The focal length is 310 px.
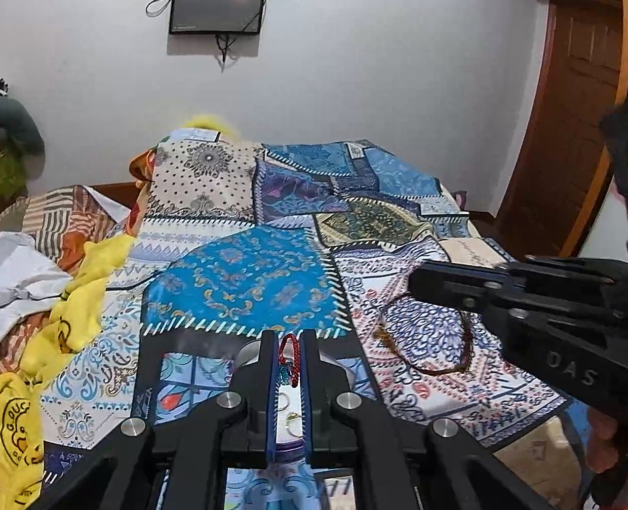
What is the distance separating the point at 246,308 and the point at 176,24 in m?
1.302

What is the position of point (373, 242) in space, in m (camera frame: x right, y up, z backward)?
(0.089, 0.018, -0.465)

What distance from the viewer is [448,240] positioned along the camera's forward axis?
0.514 metres

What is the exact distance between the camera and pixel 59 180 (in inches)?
46.95

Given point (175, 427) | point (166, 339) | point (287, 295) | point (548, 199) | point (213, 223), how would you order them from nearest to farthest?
point (175, 427) < point (166, 339) < point (287, 295) < point (213, 223) < point (548, 199)

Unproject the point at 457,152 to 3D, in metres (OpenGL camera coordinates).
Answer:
(0.946, 0.672, -1.815)

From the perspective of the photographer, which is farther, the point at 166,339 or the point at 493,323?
the point at 166,339

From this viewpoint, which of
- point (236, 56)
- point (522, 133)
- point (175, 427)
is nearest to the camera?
point (175, 427)

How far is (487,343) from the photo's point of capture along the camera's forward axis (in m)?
0.276

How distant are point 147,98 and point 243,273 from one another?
1282mm

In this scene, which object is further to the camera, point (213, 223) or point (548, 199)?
point (548, 199)

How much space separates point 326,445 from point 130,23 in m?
1.590

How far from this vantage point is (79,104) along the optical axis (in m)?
1.030

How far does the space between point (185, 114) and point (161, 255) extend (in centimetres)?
107.8

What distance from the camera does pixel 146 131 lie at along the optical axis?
4.097ft

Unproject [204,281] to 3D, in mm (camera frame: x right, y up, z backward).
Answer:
(-119, -29, -324)

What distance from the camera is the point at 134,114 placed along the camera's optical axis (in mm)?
1178

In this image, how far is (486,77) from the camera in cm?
152.8

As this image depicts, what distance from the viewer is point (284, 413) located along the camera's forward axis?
0.690 ft

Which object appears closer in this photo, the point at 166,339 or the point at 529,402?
the point at 529,402

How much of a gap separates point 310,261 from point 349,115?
133.4cm

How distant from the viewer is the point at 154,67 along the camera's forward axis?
108.2 cm

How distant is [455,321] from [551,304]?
0.211 meters
